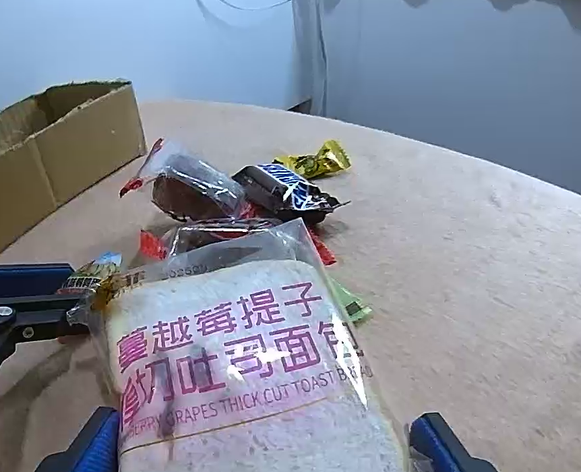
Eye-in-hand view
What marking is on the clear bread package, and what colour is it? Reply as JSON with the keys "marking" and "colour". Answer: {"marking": "Chinese and English lettering", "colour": "pink"}
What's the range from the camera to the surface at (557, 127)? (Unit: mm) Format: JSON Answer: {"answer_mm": 566}
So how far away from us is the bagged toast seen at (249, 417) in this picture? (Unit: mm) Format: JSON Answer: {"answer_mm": 98}
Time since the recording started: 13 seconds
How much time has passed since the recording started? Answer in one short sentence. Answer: 13 seconds have passed since the recording started.
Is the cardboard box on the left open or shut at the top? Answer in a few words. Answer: Open at the top
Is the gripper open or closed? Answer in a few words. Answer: Open
